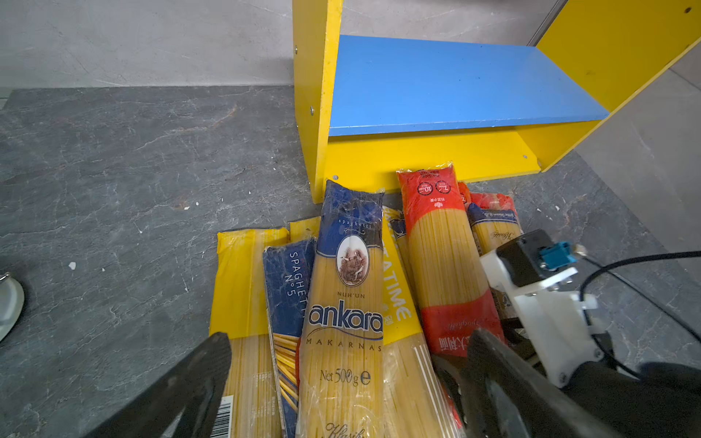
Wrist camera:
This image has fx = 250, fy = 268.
Input: Do you need to move left to be aligned with the yellow-ended bag at pixel <239, 273>?
[a] No
[b] Yes
Output: b
Input: Do you need to move left to be aligned with the dark-blue box at pixel <288, 288>?
[a] No
[b] Yes
Output: b
Input: How far ahead along the tool axis is the Ankara bag at pixel <341, 322> from the TCP?
[a] 10.3cm
[b] 22.5cm
[c] 4.7cm
Output: a
Input: Does the hand's line of travel pass the Ankara bag at pixel <341, 322> at a distance of 5cm or less?
[a] Yes
[b] No
Output: b
Input: Along the gripper's pointing direction, how far is the fingertip plane from the yellow-ended bag at pixel <239, 273>?
[a] 8.7cm
[b] 17.1cm
[c] 33.5cm
Output: b
